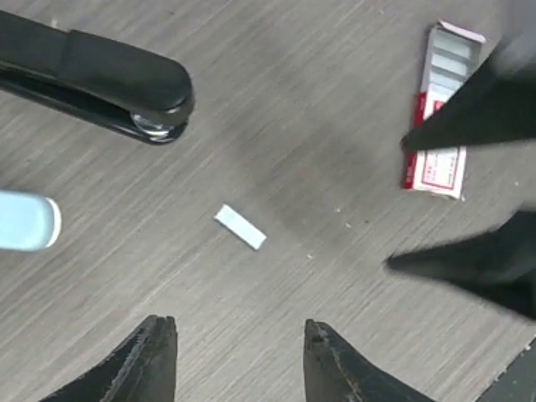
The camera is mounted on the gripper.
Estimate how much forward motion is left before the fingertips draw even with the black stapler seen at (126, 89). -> About 15.1 centimeters, forward only.
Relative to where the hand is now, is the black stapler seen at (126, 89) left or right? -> Left, no doubt.
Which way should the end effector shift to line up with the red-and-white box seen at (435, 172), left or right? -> Going by the photo, right.
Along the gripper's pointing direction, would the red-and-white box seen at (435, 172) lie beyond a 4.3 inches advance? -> Yes.
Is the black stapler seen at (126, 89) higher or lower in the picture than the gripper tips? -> In the picture, the black stapler seen at (126, 89) appears higher than the gripper tips.
